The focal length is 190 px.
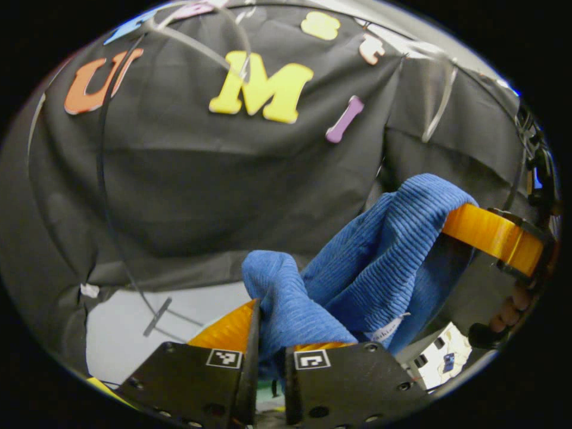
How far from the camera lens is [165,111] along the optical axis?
0.429 m

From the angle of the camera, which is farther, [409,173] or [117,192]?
[409,173]

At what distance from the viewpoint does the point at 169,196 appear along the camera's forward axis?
2.061 ft

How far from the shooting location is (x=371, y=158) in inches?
35.78

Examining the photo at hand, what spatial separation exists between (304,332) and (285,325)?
13 millimetres

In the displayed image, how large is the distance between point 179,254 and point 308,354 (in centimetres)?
96.2

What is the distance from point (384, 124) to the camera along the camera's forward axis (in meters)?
0.807

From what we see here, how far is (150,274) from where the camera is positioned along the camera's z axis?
81.8cm

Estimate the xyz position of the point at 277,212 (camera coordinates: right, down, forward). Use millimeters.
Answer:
(-43, -12, 958)

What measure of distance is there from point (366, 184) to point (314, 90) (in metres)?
0.625

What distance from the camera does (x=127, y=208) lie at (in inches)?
21.77

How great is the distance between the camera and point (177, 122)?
0.476m

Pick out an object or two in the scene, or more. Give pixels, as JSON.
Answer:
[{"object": "blue garment", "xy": [372, 262]}, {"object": "white tag", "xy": [387, 329]}]

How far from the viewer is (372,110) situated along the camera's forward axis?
2.488ft

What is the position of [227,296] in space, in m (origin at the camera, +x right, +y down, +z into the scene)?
(-0.359, 0.577, 1.041)

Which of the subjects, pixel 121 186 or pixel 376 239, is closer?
pixel 376 239

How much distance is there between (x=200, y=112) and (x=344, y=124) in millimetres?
611
